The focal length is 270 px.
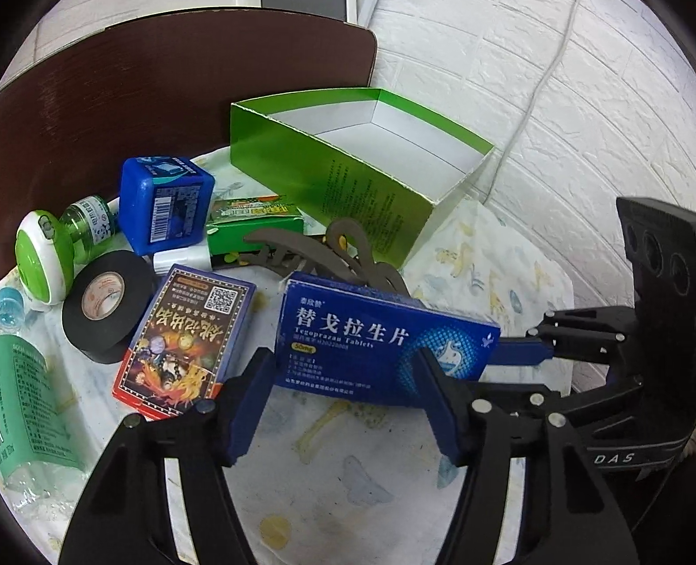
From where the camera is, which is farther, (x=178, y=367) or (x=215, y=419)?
(x=178, y=367)

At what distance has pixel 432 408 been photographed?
85 millimetres

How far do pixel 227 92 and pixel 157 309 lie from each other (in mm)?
203

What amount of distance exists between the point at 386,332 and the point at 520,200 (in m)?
0.357

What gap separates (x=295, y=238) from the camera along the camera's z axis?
0.490 ft

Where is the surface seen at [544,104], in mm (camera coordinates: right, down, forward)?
(260, -238, 229)

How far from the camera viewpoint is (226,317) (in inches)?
5.11

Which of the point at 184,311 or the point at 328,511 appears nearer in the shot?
the point at 328,511

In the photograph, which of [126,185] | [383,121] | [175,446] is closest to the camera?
[175,446]

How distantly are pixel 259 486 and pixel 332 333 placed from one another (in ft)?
0.273

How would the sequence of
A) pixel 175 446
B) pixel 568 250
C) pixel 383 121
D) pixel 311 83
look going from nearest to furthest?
1. pixel 175 446
2. pixel 311 83
3. pixel 568 250
4. pixel 383 121

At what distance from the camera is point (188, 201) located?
144 mm

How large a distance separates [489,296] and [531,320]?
51 mm

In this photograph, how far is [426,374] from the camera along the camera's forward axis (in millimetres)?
95

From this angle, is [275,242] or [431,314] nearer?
[431,314]

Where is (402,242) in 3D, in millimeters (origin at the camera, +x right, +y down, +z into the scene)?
(37, -27, 178)

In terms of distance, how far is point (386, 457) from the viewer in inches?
4.61

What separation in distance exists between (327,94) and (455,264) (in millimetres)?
257

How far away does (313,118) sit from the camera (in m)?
0.293

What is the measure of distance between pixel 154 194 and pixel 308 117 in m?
0.233

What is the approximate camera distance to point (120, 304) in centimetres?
11.4

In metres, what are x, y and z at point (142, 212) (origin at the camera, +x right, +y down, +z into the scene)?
(-0.118, -0.040, 0.120)

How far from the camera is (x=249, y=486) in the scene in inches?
3.70
